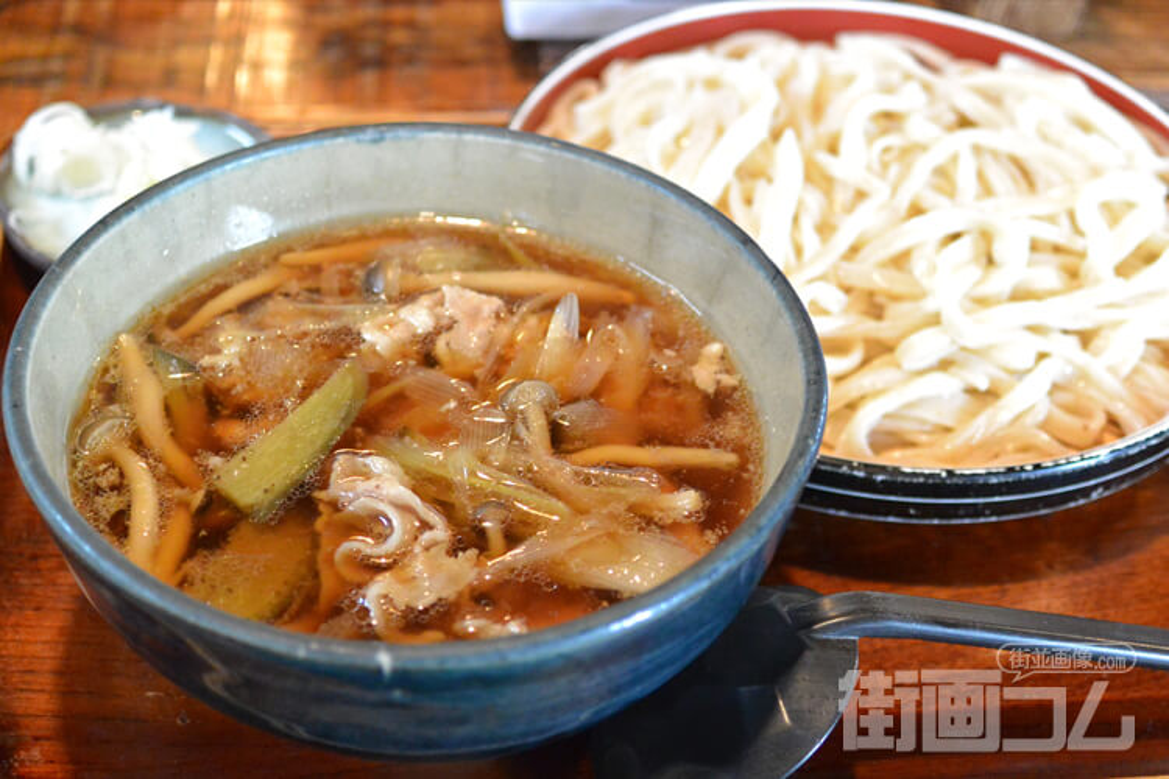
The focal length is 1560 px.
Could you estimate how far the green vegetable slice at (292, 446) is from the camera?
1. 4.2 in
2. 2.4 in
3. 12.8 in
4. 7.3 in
3.
